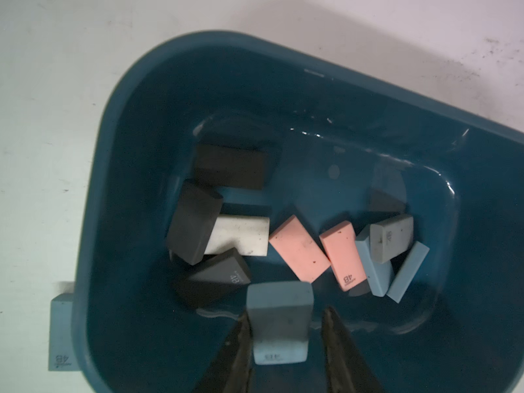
[request] To blur out the part of the storage box at (489, 237) for privacy, which half of the image can stay sharp, right or left?
a: right b: left
[reply] b
[request] Of the two upright gridlines in a rule-of-thirds overlay, which one, right or left, is closer to the storage box at (489, 237)?
a: left b: right
[reply] b
[request] If the robot must leave behind whichever item appears nearer the bottom of the photo, which of the white eraser at (240, 240) or the light blue eraser at (279, 322) does it take?
a: the white eraser b: the light blue eraser
[reply] a
